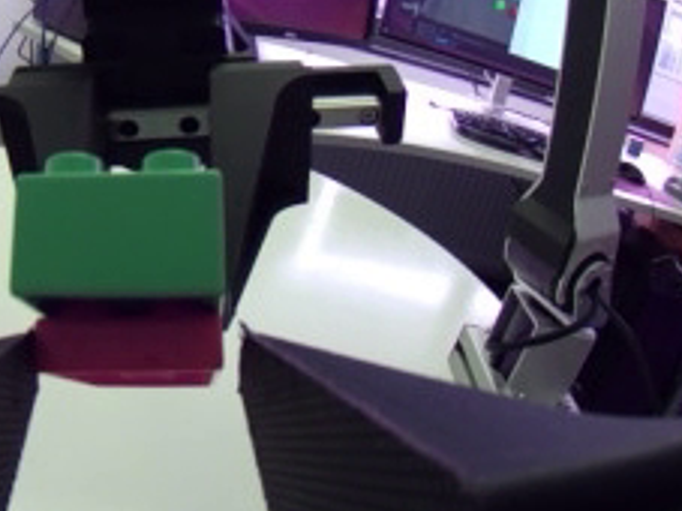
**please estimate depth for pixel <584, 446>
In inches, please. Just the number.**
2.0

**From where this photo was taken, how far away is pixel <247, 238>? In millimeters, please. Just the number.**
170

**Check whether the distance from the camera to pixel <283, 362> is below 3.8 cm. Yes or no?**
No

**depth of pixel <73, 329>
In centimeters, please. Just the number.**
10.4

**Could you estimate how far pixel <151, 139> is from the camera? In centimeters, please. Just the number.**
21.2

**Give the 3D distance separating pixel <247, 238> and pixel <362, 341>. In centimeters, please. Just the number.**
42.5

